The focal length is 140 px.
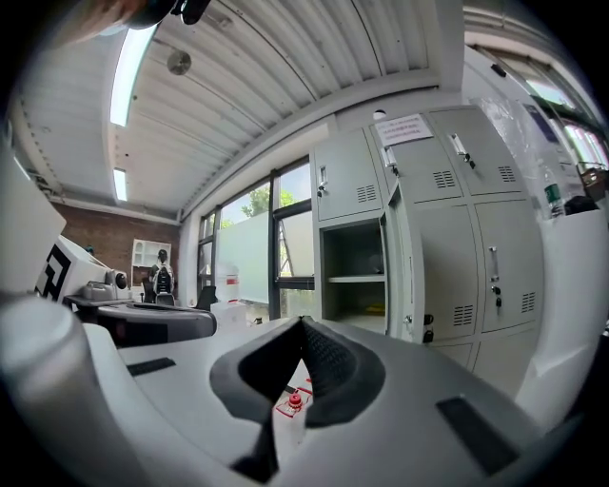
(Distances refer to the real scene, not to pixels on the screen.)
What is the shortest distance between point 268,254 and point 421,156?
5.218 feet

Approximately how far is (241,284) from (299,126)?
2294mm

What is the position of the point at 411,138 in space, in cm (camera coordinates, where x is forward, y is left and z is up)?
(41.0, -42.5, 42.3)

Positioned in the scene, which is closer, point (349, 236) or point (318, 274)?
point (318, 274)

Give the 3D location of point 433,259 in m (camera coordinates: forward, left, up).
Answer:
(0.355, -0.401, -0.044)

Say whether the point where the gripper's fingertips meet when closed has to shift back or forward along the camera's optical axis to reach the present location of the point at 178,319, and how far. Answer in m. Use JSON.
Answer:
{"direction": "back", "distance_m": 0.019}

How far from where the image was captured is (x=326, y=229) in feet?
1.955

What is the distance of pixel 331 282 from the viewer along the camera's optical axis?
0.641 m

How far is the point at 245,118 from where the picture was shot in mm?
1277

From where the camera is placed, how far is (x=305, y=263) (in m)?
1.624

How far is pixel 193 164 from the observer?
5.950ft

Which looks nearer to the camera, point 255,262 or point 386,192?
point 386,192

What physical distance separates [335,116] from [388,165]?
1.218 meters

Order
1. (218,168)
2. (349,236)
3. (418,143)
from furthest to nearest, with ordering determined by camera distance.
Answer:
1. (218,168)
2. (349,236)
3. (418,143)

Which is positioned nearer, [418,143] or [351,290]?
[418,143]

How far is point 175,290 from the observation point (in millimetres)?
3155

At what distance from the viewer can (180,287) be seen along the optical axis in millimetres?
3041

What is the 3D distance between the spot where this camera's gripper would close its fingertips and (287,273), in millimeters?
1672

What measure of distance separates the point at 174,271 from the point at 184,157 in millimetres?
3092

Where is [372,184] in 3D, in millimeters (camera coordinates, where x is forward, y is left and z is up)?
(491, -261, 232)

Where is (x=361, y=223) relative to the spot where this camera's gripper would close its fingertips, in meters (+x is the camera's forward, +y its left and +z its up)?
(0.415, -0.225, 0.137)

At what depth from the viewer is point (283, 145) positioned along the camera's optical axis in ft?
4.781

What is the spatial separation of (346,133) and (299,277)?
130.8 cm

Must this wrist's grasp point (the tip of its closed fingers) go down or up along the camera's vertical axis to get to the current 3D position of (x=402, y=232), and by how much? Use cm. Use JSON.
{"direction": "up", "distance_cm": 8.1}

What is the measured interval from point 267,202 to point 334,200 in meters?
1.584

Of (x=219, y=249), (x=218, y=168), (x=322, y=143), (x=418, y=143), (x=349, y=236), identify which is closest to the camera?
(x=418, y=143)

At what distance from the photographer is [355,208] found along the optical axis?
0.519 m
